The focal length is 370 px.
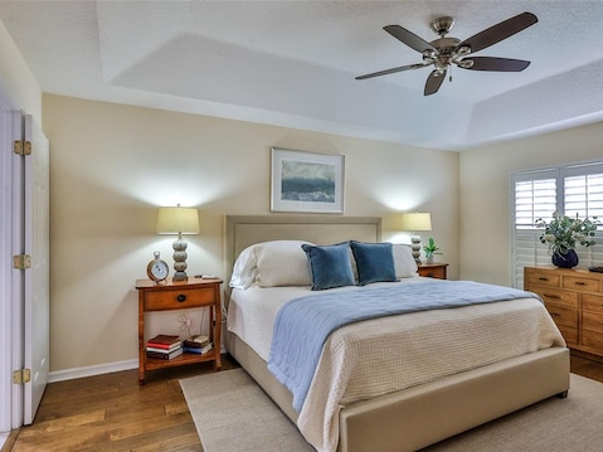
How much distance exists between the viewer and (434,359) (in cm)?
211

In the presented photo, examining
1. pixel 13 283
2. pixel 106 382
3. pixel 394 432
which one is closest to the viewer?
pixel 394 432

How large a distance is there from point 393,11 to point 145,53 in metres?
1.85

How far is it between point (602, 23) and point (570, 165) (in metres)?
1.89

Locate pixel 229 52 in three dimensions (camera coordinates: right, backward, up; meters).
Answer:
(-0.58, -3.02, 1.41)

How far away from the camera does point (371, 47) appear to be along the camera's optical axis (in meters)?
2.94

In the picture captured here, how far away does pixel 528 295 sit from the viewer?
9.13 feet

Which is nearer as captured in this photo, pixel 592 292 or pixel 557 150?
pixel 592 292

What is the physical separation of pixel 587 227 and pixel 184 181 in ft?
13.6

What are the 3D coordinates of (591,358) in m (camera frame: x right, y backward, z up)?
(2.84, -3.46, -1.29)

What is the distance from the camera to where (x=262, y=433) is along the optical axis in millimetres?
2303

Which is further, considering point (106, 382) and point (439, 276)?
point (439, 276)

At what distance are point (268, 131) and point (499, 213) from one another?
3.26 meters

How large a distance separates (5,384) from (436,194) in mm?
4984

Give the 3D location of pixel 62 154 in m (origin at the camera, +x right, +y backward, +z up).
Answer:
(-2.03, -3.23, 0.61)

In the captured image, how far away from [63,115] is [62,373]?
7.17 feet

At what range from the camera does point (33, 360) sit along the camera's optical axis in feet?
8.24

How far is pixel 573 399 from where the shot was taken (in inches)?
103

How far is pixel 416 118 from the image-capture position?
4241 millimetres

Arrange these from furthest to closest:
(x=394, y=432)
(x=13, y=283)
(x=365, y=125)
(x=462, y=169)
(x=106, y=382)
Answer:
(x=462, y=169), (x=365, y=125), (x=106, y=382), (x=13, y=283), (x=394, y=432)

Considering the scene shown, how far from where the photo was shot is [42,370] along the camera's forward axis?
279 centimetres

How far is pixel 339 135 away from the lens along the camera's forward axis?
4463 millimetres
